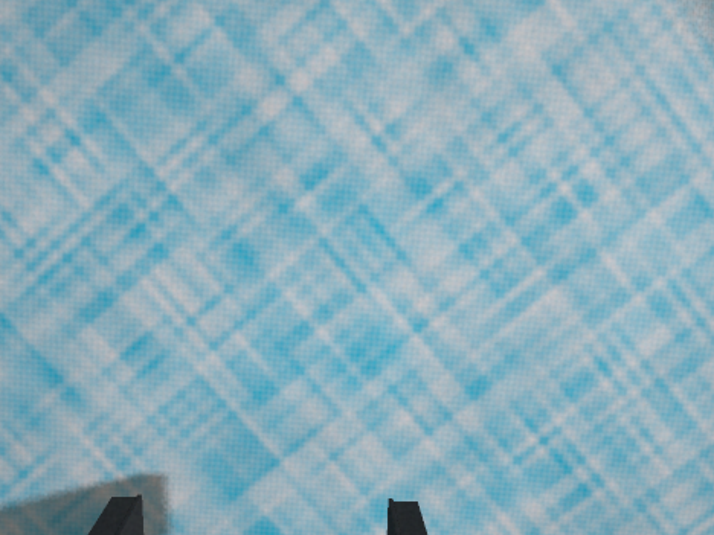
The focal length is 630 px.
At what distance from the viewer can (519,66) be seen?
0.504ft

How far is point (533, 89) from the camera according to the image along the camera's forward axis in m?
0.155

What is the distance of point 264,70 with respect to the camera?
14.9cm

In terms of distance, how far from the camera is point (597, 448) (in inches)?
6.60

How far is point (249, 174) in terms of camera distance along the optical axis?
0.152 m

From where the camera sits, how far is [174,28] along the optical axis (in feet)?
0.480

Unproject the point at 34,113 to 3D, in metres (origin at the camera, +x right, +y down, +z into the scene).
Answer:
(-0.077, -0.036, 0.146)

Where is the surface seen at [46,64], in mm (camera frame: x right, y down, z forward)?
(-73, -47, 145)

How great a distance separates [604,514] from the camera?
170 mm

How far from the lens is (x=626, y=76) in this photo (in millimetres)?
156

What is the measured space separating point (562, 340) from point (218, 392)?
88 millimetres

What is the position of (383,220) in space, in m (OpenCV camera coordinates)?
(0.006, -0.011, 0.156)

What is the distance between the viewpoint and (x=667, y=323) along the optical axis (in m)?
0.165
